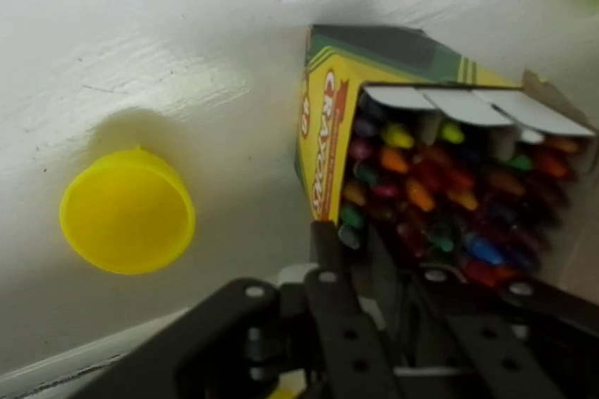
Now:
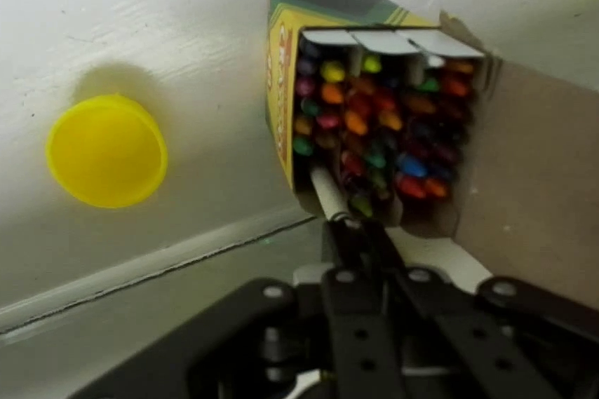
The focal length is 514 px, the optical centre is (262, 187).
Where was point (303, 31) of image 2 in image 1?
[365, 88]
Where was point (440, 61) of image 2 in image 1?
[538, 137]
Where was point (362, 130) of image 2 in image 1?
[428, 205]
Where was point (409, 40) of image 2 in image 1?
[494, 106]
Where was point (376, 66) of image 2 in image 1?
[457, 137]
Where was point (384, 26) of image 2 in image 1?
[458, 85]
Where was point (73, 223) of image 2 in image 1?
[88, 283]
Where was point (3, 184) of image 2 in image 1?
[11, 243]
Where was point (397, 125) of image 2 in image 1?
[472, 204]
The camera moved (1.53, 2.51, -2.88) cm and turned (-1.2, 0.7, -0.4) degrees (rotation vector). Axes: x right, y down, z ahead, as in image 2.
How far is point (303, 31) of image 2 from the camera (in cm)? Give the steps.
Same point in image 1: (365, 88)
Lens distortion: small
Corrected for the turn = (365, 88) rotated by (1.2, -0.7, 0.4) degrees = (360, 78)
Disparity in x = 360 - 303 = 57 px
Pixels from centre = 360 - 262 = 98 px
Depth = (focal length * move right - pixels from centre * move ahead) / disparity = (514 * 1.53 - 98 * (-2.88)) / 57 = (786.42 - (-282.24)) / 57 = 1068.66 / 57 = 18.7 cm
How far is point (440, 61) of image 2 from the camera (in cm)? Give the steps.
Same point in image 1: (538, 137)
Lens distortion: small
Corrected for the turn = (538, 137) rotated by (1.2, -0.7, 0.4) degrees = (531, 128)
Disparity in x = 531 - 440 = 91 px
Pixels from centre = 531 - 262 = 269 px
Depth = (focal length * move right - pixels from centre * move ahead) / disparity = (514 * 1.53 - 269 * (-2.88)) / 91 = (786.42 - (-774.72)) / 91 = 1561.14 / 91 = 17.2 cm
